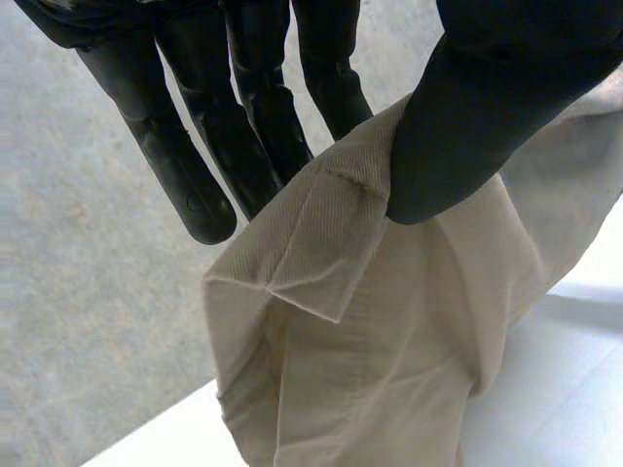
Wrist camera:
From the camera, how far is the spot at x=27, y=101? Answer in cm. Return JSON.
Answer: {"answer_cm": 64}
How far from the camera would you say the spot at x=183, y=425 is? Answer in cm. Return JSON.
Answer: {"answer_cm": 66}
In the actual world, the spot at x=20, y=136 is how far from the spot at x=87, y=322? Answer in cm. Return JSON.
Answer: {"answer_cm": 34}
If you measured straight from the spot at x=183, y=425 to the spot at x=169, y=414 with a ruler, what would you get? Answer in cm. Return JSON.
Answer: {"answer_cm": 7}
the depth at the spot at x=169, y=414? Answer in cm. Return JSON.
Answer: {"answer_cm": 72}
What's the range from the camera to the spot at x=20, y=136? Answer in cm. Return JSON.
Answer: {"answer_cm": 63}
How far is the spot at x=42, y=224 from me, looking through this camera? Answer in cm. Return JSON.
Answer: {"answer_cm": 65}
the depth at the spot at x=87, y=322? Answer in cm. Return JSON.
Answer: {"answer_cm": 68}
